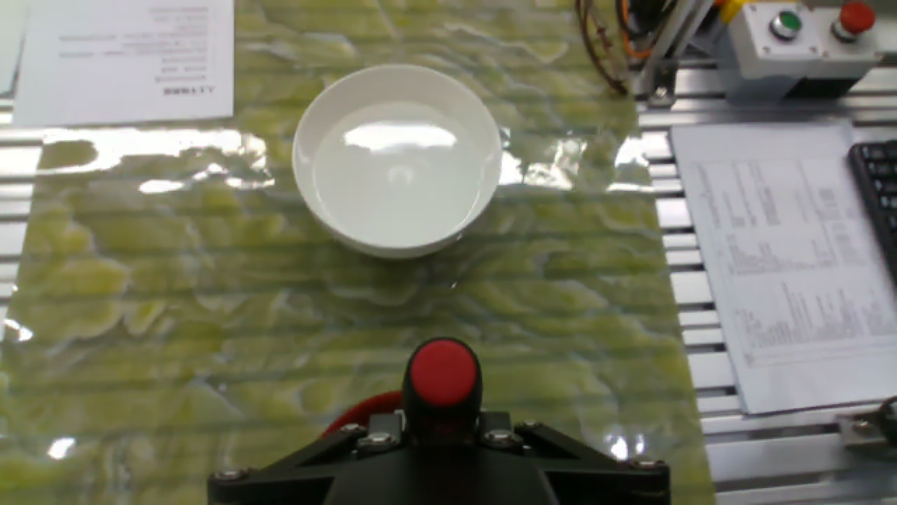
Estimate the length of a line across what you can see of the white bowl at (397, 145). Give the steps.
Real size ~ 17.6 cm
Opposite edges: (327, 89), (465, 226)
Apparent size = sqrt((465 - 327)**2 + (226 - 89)**2) = 194 px
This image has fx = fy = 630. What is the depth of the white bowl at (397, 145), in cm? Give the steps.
Distance from the camera = focal length * real size / apparent size = 630 * 17.6 / 194 = 57.2 cm
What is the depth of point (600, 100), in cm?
69.1
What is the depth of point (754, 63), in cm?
65.5
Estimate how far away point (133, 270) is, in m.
0.576
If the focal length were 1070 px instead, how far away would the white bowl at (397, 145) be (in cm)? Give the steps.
Distance from the camera = focal length * real size / apparent size = 1070 * 17.6 / 194 = 97.1 cm
